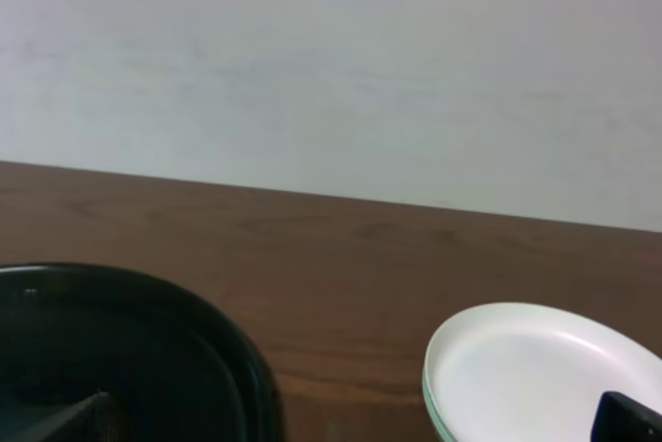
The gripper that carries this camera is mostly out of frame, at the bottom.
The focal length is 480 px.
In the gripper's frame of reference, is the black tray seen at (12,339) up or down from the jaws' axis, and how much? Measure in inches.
Down: 4.8 inches.
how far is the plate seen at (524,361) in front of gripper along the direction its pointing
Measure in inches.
~8.6 inches.
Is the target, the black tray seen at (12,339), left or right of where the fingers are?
Left.
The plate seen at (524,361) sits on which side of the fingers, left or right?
Right.
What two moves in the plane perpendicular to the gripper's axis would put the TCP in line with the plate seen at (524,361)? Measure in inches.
Right: 5.1 inches and down: 5.7 inches.
